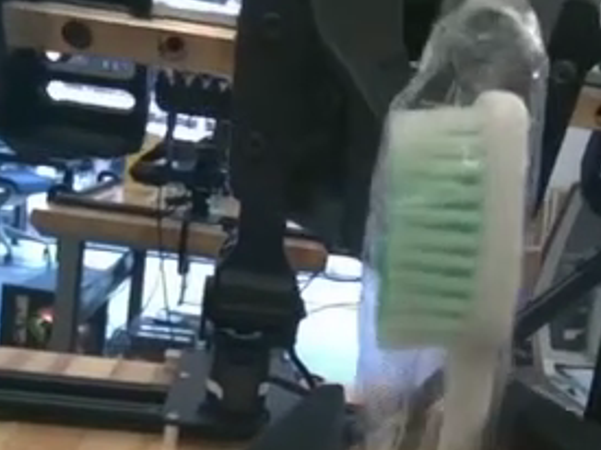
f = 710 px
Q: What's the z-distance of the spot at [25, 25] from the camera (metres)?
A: about 0.158 m
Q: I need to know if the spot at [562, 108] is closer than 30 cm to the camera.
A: yes
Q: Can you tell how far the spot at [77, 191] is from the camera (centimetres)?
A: about 218.5 cm
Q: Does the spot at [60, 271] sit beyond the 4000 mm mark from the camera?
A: no
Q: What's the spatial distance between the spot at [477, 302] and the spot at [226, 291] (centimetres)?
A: about 53.0 cm
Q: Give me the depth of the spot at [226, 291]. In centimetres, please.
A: about 60.7 cm
